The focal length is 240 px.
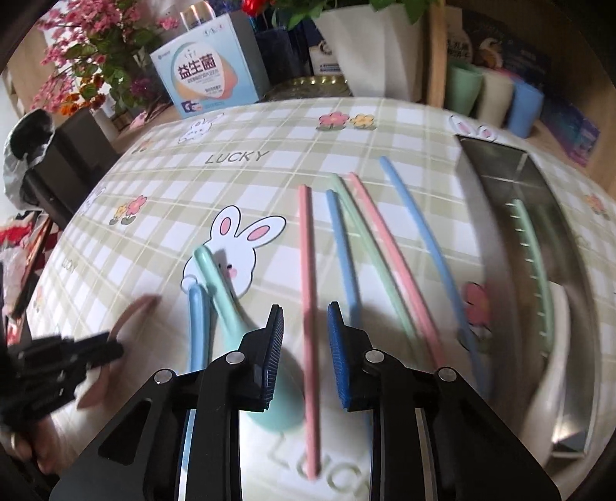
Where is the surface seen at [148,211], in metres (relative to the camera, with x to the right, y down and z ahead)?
(-0.201, -0.058, 0.256)

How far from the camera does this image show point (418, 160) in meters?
0.212

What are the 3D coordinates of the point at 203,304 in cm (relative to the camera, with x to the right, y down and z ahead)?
(-7.1, 3.4, 15.7)

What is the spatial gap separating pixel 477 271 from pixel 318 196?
0.484 feet

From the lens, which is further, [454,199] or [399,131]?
[399,131]

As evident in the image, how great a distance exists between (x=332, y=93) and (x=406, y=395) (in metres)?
0.513

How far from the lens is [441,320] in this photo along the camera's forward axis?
0.130m

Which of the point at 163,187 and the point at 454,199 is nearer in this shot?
the point at 454,199

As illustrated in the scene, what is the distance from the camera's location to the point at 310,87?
447mm

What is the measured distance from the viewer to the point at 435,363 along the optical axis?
0.378 ft

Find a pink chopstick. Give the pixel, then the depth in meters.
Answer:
(310,308), 0.152 meters

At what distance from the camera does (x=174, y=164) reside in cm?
30.9

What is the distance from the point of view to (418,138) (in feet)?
0.765

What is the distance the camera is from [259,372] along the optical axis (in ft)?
0.231

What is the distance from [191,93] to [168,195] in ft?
1.307

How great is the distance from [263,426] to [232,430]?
89 mm

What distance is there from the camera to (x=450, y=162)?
0.673 ft

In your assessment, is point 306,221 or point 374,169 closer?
point 306,221
